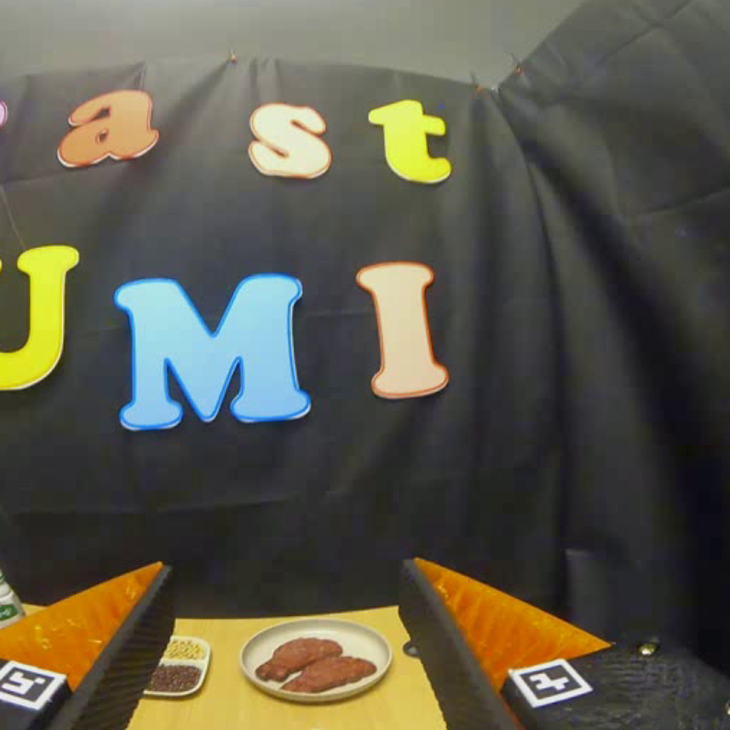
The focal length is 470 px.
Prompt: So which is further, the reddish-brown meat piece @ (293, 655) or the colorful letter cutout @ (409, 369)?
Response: the colorful letter cutout

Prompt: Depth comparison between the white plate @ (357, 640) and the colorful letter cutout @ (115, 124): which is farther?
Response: the colorful letter cutout

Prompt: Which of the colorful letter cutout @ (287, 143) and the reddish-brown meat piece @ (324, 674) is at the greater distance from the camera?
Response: the colorful letter cutout

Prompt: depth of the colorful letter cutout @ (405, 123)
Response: 89.2 centimeters

